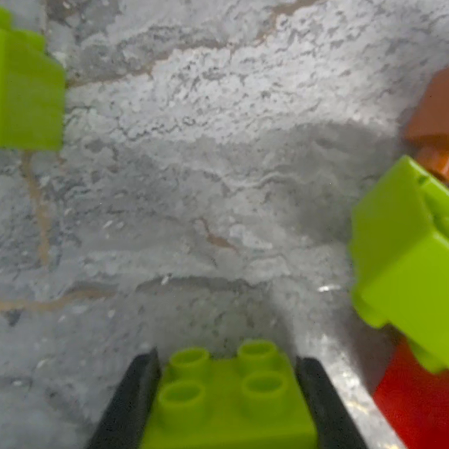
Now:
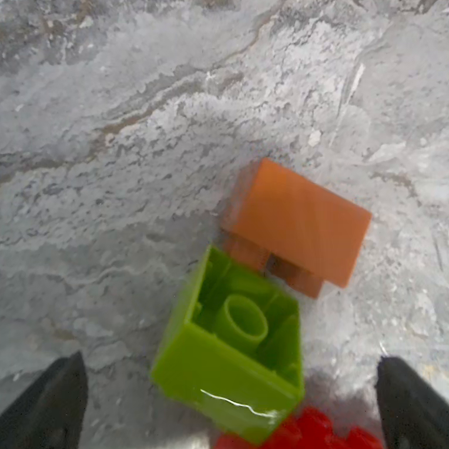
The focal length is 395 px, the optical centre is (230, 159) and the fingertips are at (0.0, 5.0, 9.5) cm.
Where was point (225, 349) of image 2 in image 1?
out of view
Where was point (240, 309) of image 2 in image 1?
out of view
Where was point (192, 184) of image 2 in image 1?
[373, 85]
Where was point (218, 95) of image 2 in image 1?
out of view
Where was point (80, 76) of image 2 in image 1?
out of view
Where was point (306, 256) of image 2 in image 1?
out of view
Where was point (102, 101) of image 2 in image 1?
out of view
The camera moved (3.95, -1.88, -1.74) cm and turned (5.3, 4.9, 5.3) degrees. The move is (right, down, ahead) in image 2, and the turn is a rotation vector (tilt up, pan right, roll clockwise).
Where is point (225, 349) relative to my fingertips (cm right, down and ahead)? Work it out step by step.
Match in image 1: out of view, so can't triangulate
Depth by eye ≈ 8.8 cm
Right of the camera ≈ -0.1 cm
Down from the camera ≈ 4.0 cm
From the fingertips = (right, down, depth) − fingertips = (-0.1, 4.0, 8.8) − (0.0, 5.0, 9.5) = (-0.1, -1.0, -0.7) cm
Would closing now pinch that exact spot? maybe
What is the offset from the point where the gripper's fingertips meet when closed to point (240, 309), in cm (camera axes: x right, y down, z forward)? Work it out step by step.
Match in image 1: out of view, so can't triangulate
Depth by eye ≈ 9.8 cm
Right of the camera ≈ 0.2 cm
Down from the camera ≈ 3.5 cm
From the fingertips = (right, down, depth) − fingertips = (0.2, 3.5, 9.8) − (0.0, 5.0, 9.5) = (0.2, -1.5, 0.3) cm
Would closing now pinch that exact spot? maybe
